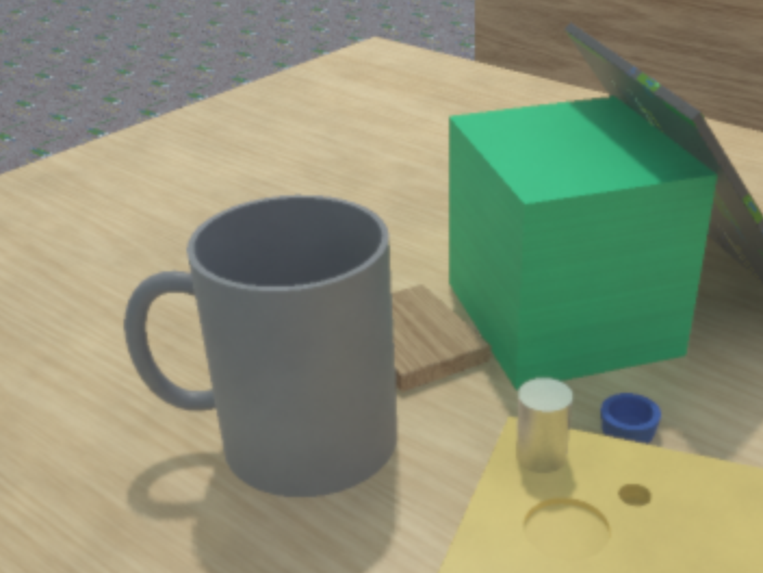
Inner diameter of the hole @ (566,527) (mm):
38
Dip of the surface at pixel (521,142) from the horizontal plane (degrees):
0
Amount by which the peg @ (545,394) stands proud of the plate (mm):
37
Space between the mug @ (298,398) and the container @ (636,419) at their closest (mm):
103
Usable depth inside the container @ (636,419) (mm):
11
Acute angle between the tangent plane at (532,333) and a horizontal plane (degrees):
90
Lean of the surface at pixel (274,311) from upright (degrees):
0
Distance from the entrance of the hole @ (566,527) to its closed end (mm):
4
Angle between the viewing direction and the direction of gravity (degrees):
59
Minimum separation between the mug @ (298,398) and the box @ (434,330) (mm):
14
